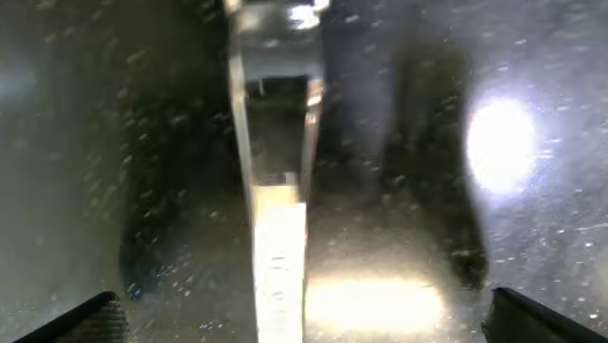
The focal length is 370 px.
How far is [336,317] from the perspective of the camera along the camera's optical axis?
0.369ft

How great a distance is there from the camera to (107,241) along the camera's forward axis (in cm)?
10.1

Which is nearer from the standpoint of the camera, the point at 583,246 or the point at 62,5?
the point at 62,5

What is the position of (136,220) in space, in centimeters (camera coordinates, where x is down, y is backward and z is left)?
(1.3, -9.9, 4.5)

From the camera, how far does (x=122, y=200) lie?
3.80 inches

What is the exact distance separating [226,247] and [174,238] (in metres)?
0.014

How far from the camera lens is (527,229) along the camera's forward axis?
0.333 ft

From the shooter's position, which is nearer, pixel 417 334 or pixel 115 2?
pixel 115 2

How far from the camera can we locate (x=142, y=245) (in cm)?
10.2

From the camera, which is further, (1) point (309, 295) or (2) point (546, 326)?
(1) point (309, 295)

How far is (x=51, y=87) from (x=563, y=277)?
14.5cm

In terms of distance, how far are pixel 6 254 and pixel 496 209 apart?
13.6cm

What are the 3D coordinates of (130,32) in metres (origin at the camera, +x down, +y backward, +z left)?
(-0.030, -0.081, 0.038)

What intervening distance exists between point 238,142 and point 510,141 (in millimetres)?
66

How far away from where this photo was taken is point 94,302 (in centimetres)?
8.7

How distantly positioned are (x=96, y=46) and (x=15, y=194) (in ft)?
0.153

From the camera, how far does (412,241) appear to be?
0.337ft

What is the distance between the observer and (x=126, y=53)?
0.271 feet

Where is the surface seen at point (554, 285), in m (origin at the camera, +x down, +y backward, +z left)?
(0.033, -0.109, -0.073)

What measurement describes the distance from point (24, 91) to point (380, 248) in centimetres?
9.6

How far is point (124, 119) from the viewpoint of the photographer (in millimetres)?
88
